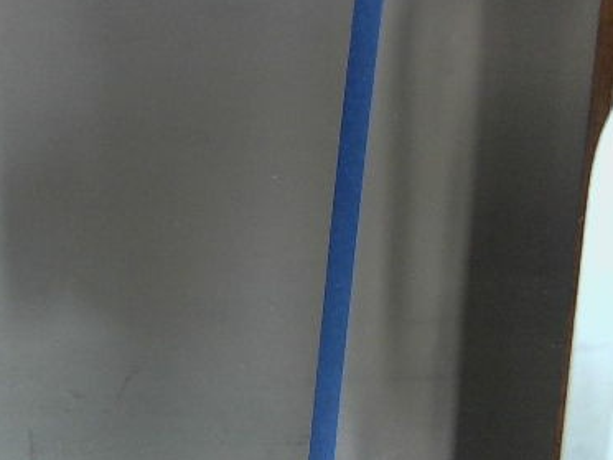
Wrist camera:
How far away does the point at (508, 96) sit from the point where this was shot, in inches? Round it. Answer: The z-distance from the camera to the point at (508, 96) is 11 in.
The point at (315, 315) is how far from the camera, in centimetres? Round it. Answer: The point at (315, 315) sits 27 cm from the camera.
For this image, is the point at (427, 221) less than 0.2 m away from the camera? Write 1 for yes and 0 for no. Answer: 0
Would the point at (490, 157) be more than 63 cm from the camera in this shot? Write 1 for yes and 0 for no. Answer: 0
